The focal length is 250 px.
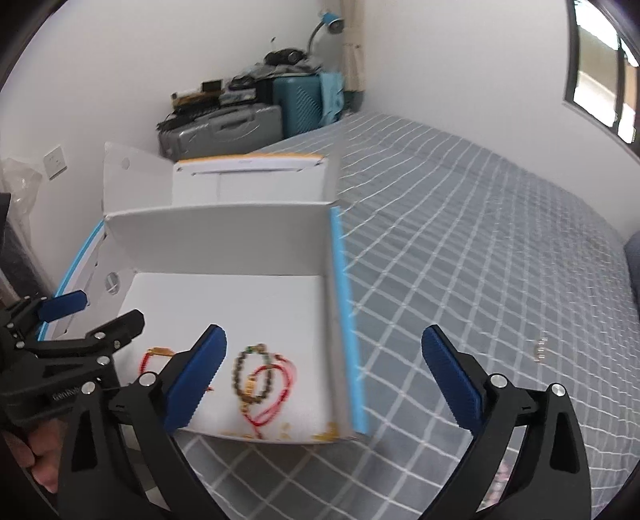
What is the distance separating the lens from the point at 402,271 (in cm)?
37.3

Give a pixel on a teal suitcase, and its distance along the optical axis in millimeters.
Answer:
(298,104), 851 millimeters

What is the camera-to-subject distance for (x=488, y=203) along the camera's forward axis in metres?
0.602

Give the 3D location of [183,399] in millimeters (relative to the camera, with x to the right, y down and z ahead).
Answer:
(-50, 48, 64)

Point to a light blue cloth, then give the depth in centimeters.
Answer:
[331,100], 93.3 centimeters

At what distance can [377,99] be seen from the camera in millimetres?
1054

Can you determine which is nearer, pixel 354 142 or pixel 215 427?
pixel 215 427

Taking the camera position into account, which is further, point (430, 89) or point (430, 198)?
point (430, 89)

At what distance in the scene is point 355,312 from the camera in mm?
315

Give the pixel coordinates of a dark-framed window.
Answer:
[600, 80]

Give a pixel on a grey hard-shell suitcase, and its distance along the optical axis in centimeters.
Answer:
(224, 128), 69.1 centimeters

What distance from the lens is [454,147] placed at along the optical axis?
83.1 cm

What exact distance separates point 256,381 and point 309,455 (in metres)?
0.099

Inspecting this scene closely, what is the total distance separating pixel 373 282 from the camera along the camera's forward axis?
0.354 metres

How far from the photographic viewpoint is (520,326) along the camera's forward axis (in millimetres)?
299

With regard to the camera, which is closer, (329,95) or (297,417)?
(297,417)

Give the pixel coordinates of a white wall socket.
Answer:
(55, 161)

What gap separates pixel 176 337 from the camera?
265 millimetres

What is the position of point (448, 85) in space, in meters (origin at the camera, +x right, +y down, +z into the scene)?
(0.542, -0.785, 0.793)

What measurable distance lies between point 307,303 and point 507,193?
772 mm

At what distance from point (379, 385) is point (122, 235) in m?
0.401

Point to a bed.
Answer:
[480,260]

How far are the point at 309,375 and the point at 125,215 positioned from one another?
32.0cm
